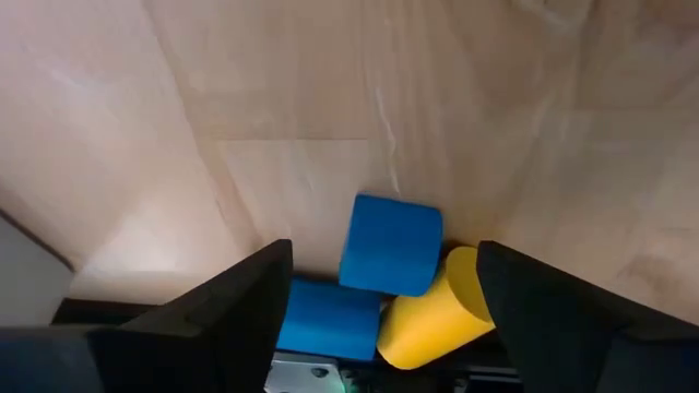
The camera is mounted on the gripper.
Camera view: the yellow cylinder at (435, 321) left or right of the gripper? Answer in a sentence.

With respect to the fingers, the yellow cylinder at (435, 321) is located on the right.

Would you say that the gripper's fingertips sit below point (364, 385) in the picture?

No.

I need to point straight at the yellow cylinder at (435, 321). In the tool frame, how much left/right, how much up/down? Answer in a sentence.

To line the gripper up with the yellow cylinder at (435, 321) in its own frame, it should move 2.0 cm to the right and 3.0 cm down.

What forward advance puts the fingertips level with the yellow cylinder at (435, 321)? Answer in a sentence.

Measured along the approach axis, the fingertips are short of the yellow cylinder at (435, 321) by 0.9 cm.

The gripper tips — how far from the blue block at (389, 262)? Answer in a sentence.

The separation between the fingertips and the blue block at (389, 262) measures 0.6 cm.

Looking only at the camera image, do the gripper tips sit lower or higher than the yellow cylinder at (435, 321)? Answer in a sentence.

In the camera image, the gripper tips appear higher than the yellow cylinder at (435, 321).

